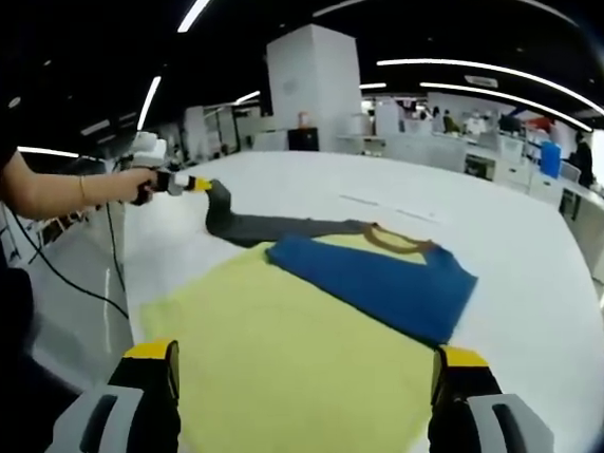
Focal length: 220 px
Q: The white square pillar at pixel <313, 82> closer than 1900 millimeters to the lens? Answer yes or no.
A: No.
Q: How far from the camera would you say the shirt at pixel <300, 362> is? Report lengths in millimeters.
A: Around 201 millimeters.
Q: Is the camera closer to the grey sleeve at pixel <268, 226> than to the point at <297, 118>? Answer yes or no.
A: Yes.
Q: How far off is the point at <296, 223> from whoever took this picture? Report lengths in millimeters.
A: Around 487 millimeters.
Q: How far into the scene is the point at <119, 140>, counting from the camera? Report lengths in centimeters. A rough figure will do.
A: Around 362 centimeters.
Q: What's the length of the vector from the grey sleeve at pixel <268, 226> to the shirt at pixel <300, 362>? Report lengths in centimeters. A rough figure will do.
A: Around 32 centimeters.
